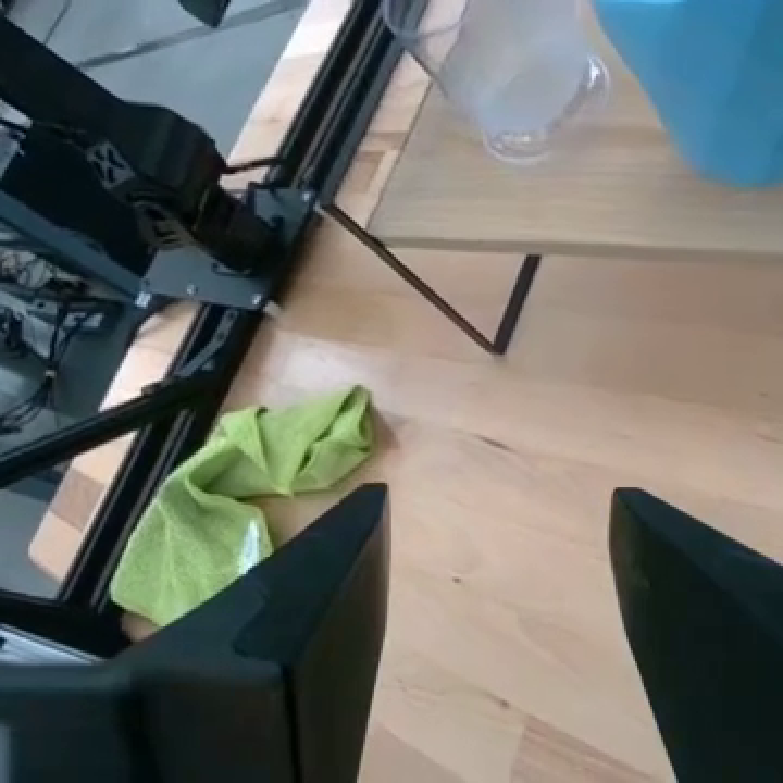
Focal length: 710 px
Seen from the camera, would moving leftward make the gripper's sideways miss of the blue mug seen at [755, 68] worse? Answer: Yes.
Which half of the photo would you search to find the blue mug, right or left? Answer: Right.
